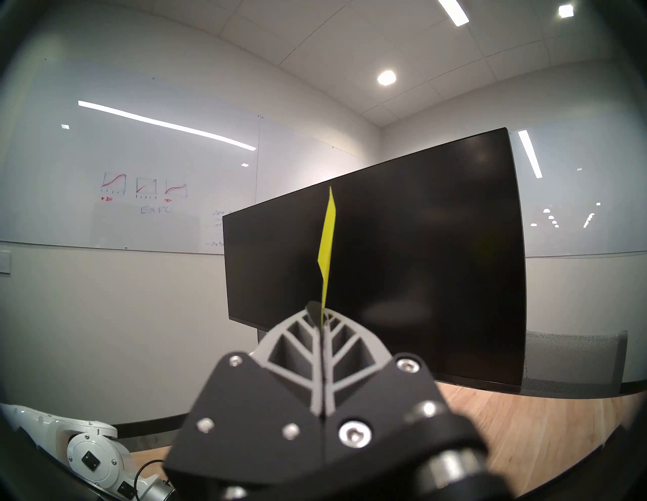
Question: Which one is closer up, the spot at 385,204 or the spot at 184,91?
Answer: spot at 385,204

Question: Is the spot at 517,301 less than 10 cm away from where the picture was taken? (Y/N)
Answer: N

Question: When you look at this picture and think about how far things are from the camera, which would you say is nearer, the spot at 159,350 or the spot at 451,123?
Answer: spot at 159,350

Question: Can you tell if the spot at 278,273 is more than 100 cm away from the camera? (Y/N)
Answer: N

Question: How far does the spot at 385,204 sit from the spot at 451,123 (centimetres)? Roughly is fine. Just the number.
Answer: 292

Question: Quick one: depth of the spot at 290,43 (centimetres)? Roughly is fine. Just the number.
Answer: 194

